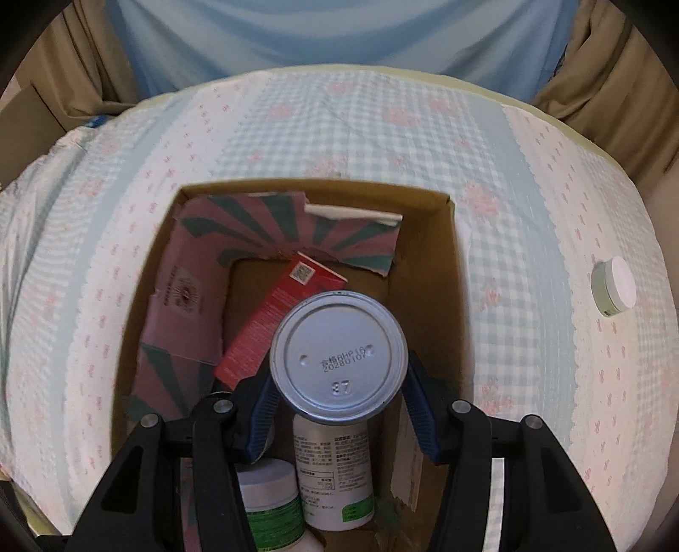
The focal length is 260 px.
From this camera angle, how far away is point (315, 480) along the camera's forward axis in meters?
0.122

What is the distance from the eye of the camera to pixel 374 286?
0.205m

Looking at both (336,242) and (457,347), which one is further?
(336,242)

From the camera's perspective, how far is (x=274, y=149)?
10.62 inches

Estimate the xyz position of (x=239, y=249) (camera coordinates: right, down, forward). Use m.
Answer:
(-0.080, -0.033, 0.193)

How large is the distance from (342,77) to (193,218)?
0.371m

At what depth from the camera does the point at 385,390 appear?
0.281 ft

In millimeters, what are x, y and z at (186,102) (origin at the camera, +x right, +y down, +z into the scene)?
(-303, -370, 342)

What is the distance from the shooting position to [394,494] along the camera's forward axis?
4.49 inches

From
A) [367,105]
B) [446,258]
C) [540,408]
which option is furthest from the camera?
[367,105]

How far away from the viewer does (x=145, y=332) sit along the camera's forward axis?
4.29 inches

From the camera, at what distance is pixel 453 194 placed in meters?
0.241

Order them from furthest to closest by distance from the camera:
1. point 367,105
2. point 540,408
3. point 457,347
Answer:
point 367,105, point 540,408, point 457,347

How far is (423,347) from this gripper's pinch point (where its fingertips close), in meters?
0.043

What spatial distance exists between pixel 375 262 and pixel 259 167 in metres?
0.180

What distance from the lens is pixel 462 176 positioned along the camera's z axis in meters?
0.250

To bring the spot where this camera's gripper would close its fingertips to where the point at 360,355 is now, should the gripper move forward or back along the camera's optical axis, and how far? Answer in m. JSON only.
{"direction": "back", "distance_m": 0.038}

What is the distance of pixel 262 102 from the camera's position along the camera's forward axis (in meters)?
0.312

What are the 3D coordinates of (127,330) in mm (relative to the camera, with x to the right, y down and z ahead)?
(-111, 20, 101)

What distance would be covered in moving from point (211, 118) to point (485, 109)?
44.2cm

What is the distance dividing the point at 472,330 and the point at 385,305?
0.080 m

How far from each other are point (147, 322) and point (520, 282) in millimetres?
296

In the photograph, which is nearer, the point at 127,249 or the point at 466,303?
the point at 466,303

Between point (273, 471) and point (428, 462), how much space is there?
0.300ft

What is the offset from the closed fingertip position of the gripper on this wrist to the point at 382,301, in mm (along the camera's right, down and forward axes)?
(31, -29, 71)

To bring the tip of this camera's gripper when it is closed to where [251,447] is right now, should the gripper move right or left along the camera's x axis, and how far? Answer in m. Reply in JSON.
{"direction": "left", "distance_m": 0.026}
